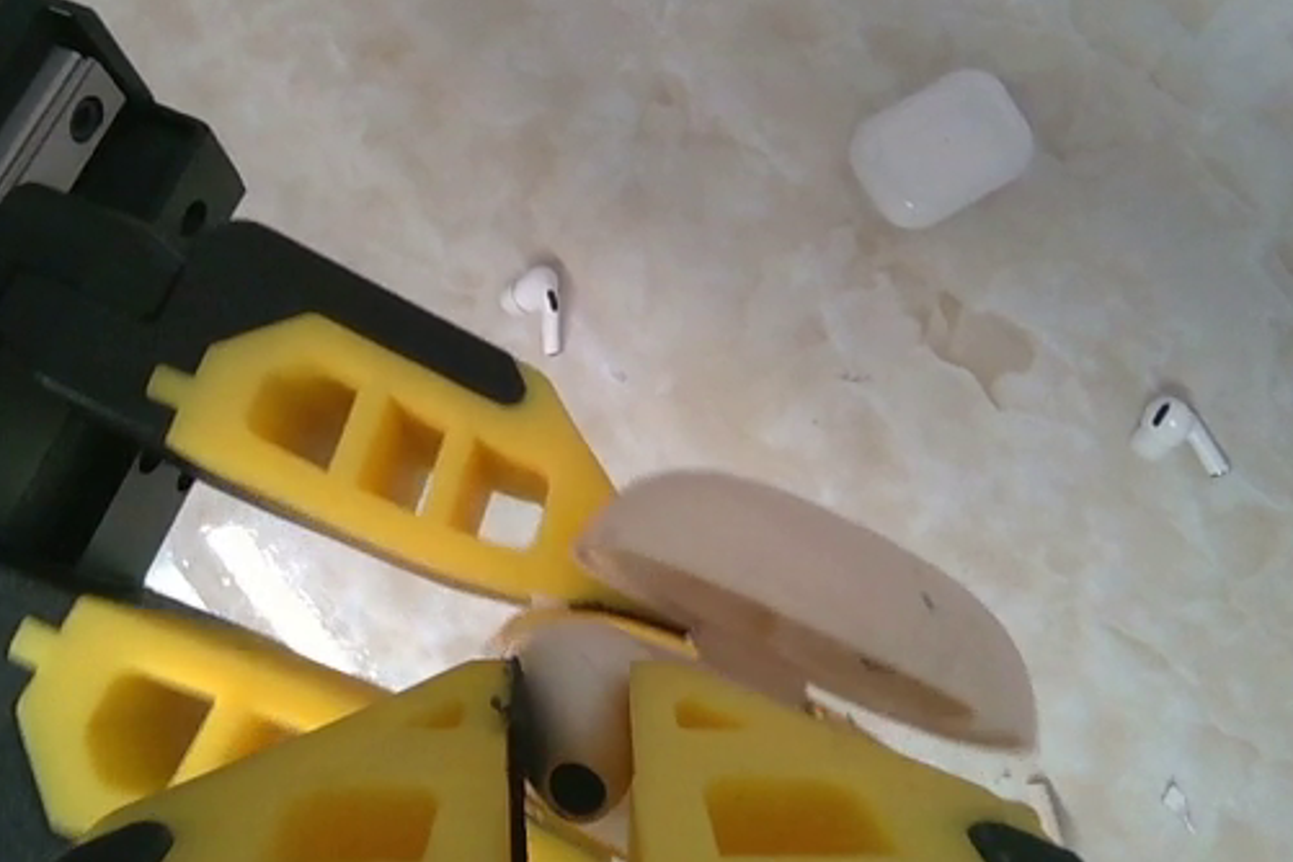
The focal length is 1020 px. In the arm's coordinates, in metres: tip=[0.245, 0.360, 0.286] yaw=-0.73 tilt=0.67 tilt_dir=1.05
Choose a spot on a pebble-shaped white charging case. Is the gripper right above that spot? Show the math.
Pebble-shaped white charging case: pixel (943, 148)
Going straight down, the gripper lands at: (575, 714)
Error right in the image ≈ 0.093 m
Error up in the image ≈ 0.150 m
Image right, in the arm's axes = (cos(yaw), sin(yaw)) = (cos(-0.73), sin(-0.73)) = (0.745, -0.667)
Image up, in the arm's axes = (-sin(yaw), cos(yaw)) = (0.667, 0.745)
Move = error right × image right + error up × image up = 0.093 × (0.745, -0.667) + 0.150 × (0.667, 0.745) = (0.169, 0.050) m
New position = tip + move = (0.245, 0.360) + (0.169, 0.050) = (0.414, 0.410) m
Distance to move = √(0.169² + 0.050²) = 0.176 m
Lined up (within 0.02 m)? 0.176 ≥ 0.02, so no
